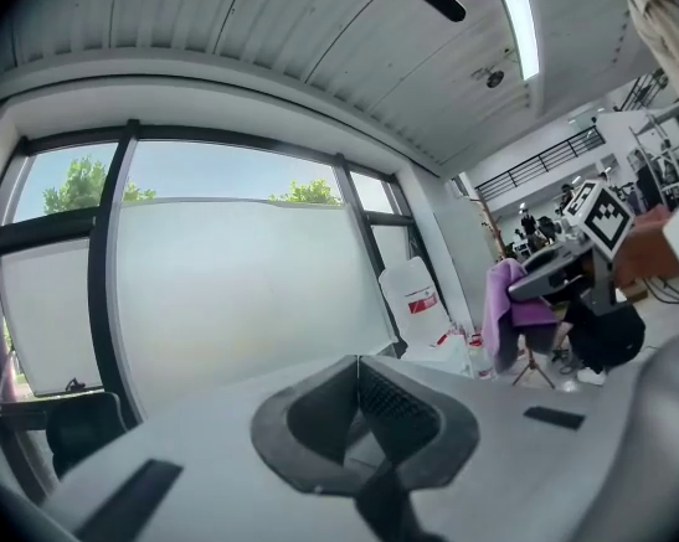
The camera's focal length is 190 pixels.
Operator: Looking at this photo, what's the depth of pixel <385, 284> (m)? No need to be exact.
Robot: 1.0
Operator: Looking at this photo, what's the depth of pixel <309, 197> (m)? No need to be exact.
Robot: 1.5
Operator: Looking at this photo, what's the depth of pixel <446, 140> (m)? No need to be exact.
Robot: 2.2
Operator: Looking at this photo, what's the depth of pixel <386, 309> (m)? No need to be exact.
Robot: 1.6
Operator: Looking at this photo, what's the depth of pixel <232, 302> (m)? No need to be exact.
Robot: 0.9
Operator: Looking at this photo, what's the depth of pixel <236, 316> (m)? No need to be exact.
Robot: 0.9
